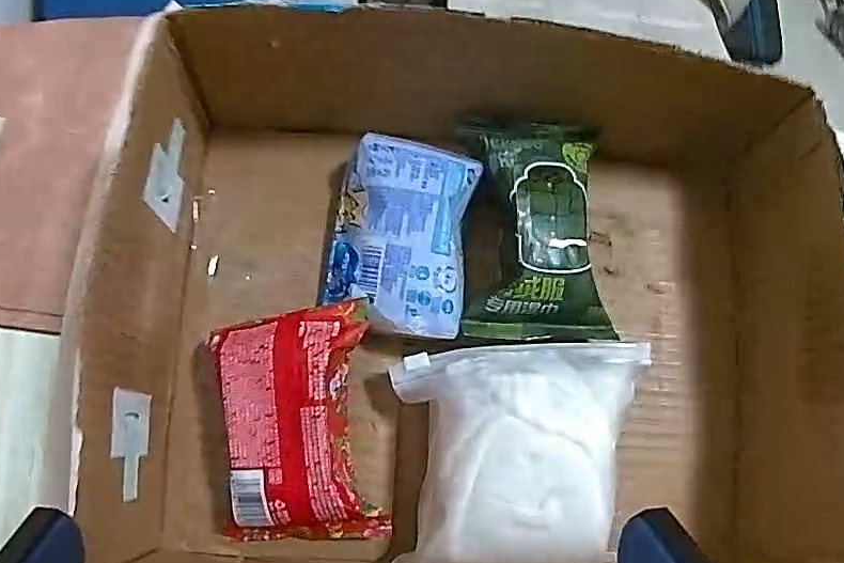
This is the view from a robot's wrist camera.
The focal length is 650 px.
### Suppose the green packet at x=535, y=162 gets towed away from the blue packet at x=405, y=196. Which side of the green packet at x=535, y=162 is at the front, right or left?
Right.

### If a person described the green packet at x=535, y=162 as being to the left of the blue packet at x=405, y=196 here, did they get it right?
No.

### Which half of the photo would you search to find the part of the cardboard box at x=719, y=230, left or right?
Right.

